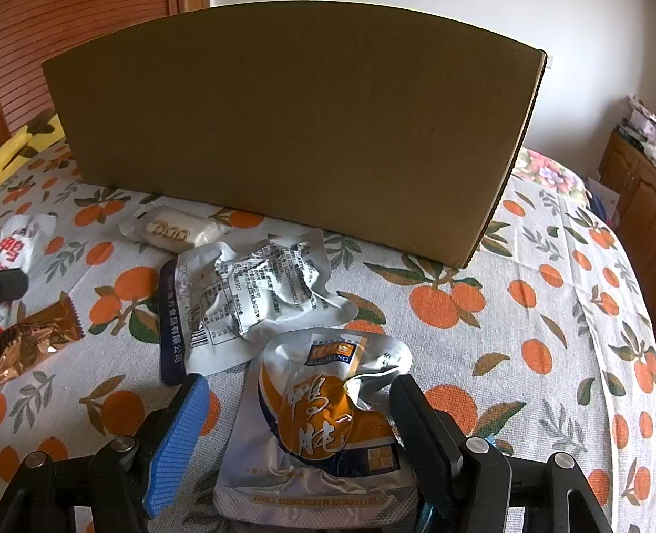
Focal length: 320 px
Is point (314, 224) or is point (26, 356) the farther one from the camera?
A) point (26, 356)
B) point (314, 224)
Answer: B) point (314, 224)
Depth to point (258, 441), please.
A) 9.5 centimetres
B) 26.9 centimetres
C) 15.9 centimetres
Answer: A) 9.5 centimetres
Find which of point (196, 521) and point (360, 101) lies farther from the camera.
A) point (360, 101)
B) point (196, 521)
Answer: A) point (360, 101)
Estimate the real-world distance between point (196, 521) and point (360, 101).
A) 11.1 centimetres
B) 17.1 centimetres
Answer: B) 17.1 centimetres
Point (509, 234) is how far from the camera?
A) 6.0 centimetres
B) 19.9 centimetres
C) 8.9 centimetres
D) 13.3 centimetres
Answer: B) 19.9 centimetres
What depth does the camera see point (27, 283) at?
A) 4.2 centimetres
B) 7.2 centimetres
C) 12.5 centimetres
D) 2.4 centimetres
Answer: C) 12.5 centimetres
